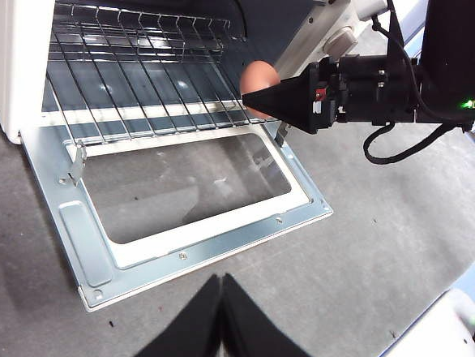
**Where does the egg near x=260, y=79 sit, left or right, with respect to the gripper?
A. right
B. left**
A.

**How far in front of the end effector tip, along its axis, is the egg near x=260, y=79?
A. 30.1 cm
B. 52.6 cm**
A.

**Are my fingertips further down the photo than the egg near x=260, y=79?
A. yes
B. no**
A.

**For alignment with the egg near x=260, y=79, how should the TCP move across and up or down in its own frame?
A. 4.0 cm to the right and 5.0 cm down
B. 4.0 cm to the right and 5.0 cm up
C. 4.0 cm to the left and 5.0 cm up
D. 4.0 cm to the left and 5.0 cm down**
B.

